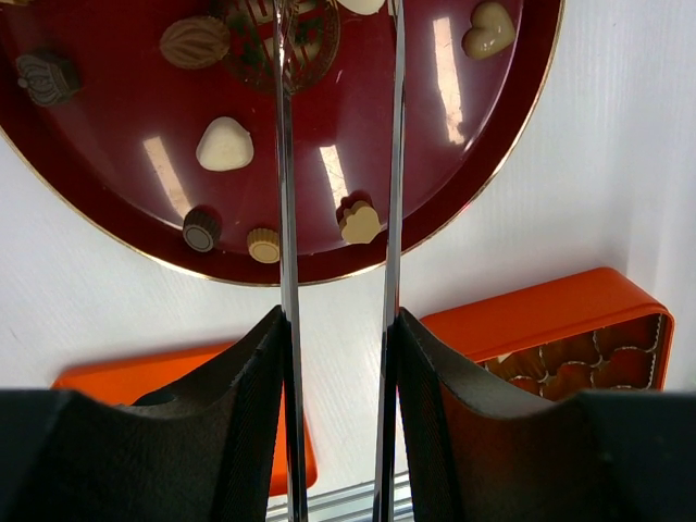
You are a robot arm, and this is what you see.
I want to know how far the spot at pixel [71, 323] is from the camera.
about 30.6 cm
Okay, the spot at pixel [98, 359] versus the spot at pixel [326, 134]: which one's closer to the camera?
the spot at pixel [326, 134]
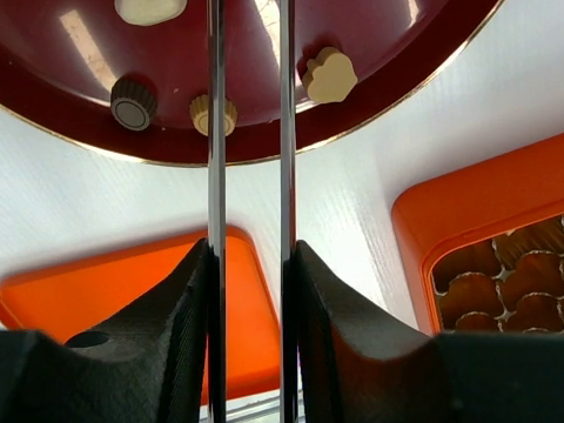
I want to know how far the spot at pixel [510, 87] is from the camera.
about 27.0 cm
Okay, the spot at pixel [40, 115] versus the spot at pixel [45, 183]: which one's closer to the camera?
the spot at pixel [40, 115]
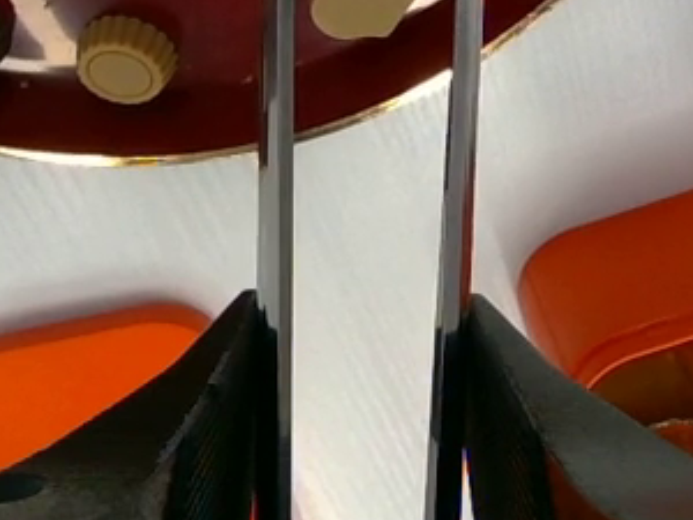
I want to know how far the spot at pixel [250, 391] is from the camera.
about 11.8 cm
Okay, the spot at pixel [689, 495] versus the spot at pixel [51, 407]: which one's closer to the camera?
the spot at pixel [689, 495]
